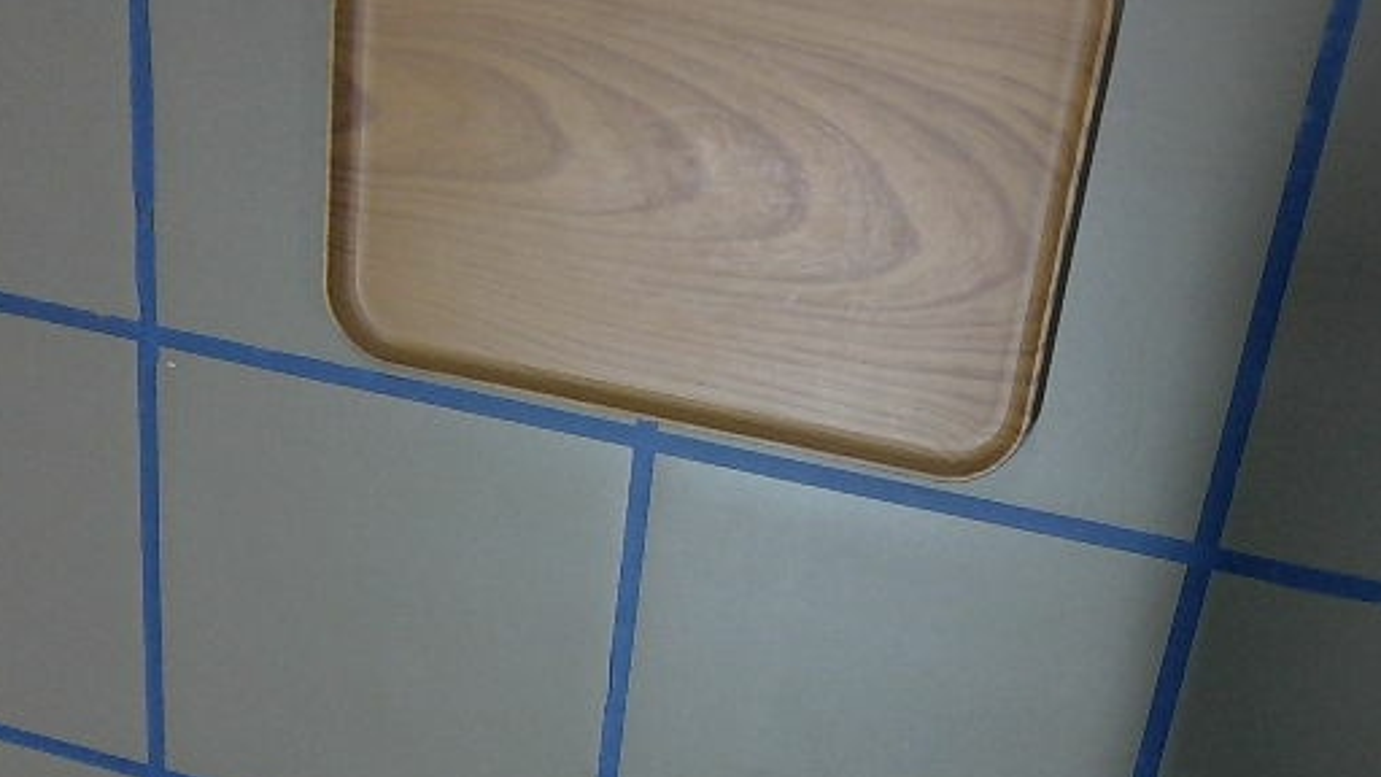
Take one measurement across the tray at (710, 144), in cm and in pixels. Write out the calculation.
Real size ≈ 31.0 cm
Opposite edges: (332, 83), (1074, 207)
Apparent size = √((1074 − 332)² + (207 − 83)²) = 752 px
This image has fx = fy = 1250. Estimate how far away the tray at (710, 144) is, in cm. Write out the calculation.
Depth = focal length × real size / apparent size = 1250 × 31.0 / 752 = 51.5 cm
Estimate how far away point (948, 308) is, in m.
0.499
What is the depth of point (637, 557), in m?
0.557
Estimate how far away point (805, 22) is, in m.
0.478
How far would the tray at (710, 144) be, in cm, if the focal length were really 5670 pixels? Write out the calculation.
Depth = focal length × real size / apparent size = 5670 × 31.0 / 752 = 233.7 cm
